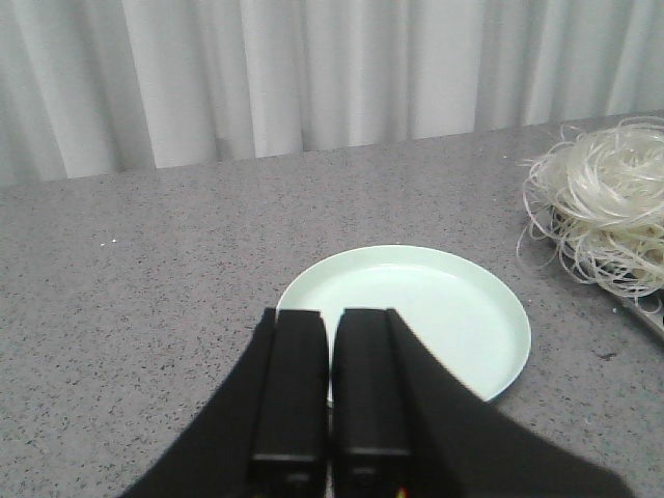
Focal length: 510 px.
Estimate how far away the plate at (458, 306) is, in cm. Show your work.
Real span ≈ 18.1 cm
Edges: (297, 277), (529, 344)
Span in pixels = √((529 - 297)² + (344 - 277)²) = 241 px
Distance from the camera = focal length × real span / span in pixels = 510 × 18.1 / 241 = 38.3 cm
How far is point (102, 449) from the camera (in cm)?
31.4
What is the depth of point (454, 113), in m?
0.72
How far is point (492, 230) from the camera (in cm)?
50.3
